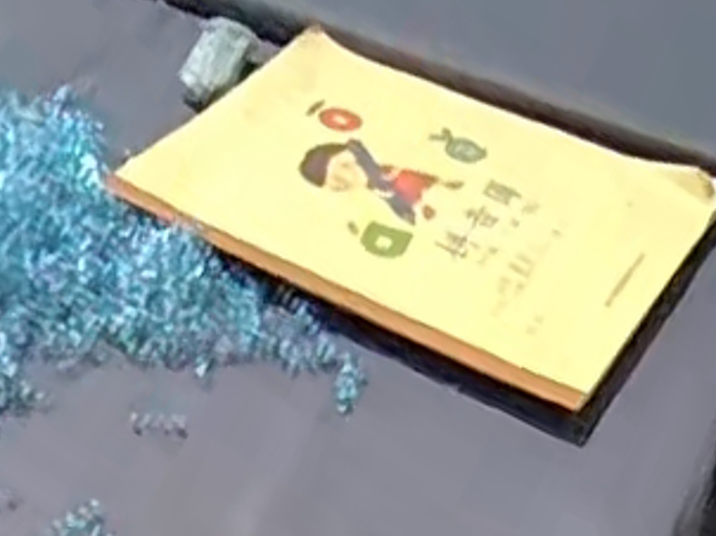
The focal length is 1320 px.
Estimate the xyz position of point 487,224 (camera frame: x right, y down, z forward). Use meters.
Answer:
(0.051, -0.018, 0.526)

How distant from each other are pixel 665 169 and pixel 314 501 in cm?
21.8

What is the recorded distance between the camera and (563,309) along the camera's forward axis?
0.49 m

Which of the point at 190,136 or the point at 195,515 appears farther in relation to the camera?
the point at 190,136

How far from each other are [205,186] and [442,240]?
9.7cm

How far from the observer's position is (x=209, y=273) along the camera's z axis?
502mm

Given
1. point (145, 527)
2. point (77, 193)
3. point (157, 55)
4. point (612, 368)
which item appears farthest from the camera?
point (157, 55)

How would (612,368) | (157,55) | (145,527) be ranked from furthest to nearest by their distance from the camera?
1. (157,55)
2. (612,368)
3. (145,527)

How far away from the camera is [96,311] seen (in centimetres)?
49.2

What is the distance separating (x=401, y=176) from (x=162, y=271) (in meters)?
0.11

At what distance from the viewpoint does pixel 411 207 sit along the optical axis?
0.54 m

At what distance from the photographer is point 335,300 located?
19.48 inches

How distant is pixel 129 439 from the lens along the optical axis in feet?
1.50

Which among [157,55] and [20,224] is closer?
[20,224]

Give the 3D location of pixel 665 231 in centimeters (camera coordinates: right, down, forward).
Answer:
(12.1, -1.5, 51.6)

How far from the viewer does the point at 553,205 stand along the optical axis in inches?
21.29

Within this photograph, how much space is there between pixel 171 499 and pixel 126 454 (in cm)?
2.6

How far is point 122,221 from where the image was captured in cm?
51.7

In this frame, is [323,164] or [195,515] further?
[323,164]

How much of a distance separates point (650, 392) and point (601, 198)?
0.10 meters

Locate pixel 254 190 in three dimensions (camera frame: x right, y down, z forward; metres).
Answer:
(-0.041, -0.031, 0.536)

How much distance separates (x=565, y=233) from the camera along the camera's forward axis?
20.71 inches

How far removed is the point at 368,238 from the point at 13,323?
13.4 cm
